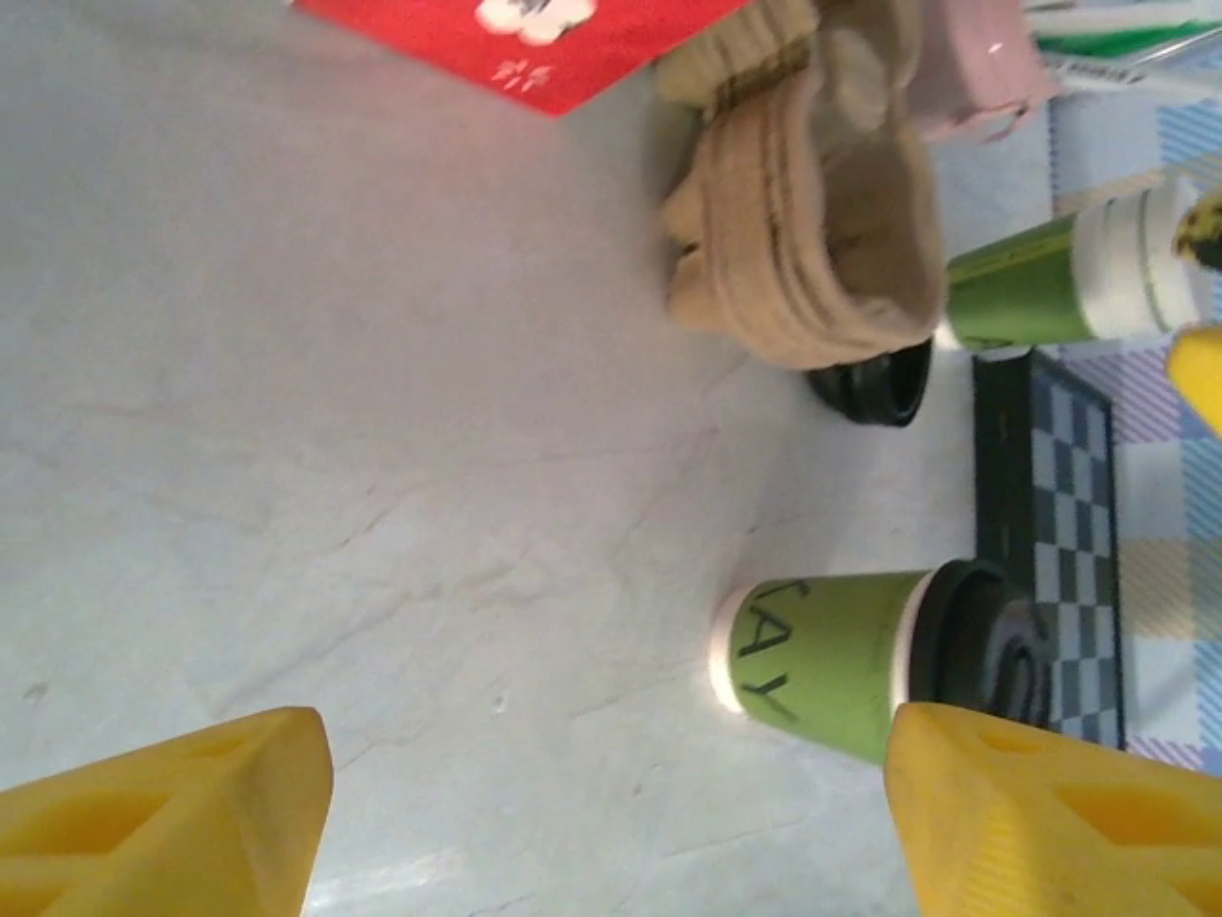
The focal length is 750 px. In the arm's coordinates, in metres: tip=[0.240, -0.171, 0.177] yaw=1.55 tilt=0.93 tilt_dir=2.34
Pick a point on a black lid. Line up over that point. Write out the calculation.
Black lid: pixel (982, 654)
Spot straight below the gripper: (212, 653)
Offset right in the image ≈ 0.207 m
Offset up in the image ≈ -0.006 m
Image right, in the arm's axes = (cos(yaw), sin(yaw)) = (cos(1.55), sin(1.55)) = (0.021, 1.000)
Image up, in the arm's axes = (-sin(yaw), cos(yaw)) = (-1.000, 0.021)
Move = offset right × image right + offset up × image up = 0.207 × (0.021, 1.000) + (-0.006) × (-1.000, 0.021) = (0.010, 0.207) m
New position = tip + move = (0.240, -0.171) + (0.010, 0.207) = (0.250, 0.036) m
Length of the move = √(0.010² + 0.207²) = 0.207 m
Lined up before moving (within 0.02 m)? 0.207 ≥ 0.02, so no
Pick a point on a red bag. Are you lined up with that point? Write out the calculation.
Red bag: pixel (548, 56)
Spot straight below the gripper: (212, 653)
Offset right in the image ≈ 0.081 m
Offset up in the image ≈ 0.200 m
Image right, in the arm's axes = (cos(yaw), sin(yaw)) = (cos(1.55), sin(1.55)) = (0.021, 1.000)
Image up, in the arm's axes = (-sin(yaw), cos(yaw)) = (-1.000, 0.021)
Move = offset right × image right + offset up × image up = 0.081 × (0.021, 1.000) + 0.200 × (-1.000, 0.021) = (-0.198, 0.085) m
New position = tip + move = (0.240, -0.171) + (-0.198, 0.085) = (0.042, -0.086) m
Length of the move = √((-0.198)² + 0.085²) = 0.215 m
Lined up (within 0.02 m)? 0.215 ≥ 0.02, so no
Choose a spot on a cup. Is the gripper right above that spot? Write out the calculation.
Cup: pixel (816, 658)
Spot straight below the gripper: (212, 653)
Offset right in the image ≈ 0.199 m
Offset up in the image ≈ -0.011 m
Image right, in the arm's axes = (cos(yaw), sin(yaw)) = (cos(1.55), sin(1.55)) = (0.021, 1.000)
Image up, in the arm's axes = (-sin(yaw), cos(yaw)) = (-1.000, 0.021)
Move = offset right × image right + offset up × image up = 0.199 × (0.021, 1.000) + (-0.011) × (-1.000, 0.021) = (0.015, 0.199) m
New position = tip + move = (0.240, -0.171) + (0.015, 0.199) = (0.255, 0.028) m
Length of the move = √(0.015² + 0.199²) = 0.200 m
Lined up (within 0.02 m)? 0.200 ≥ 0.02, so no
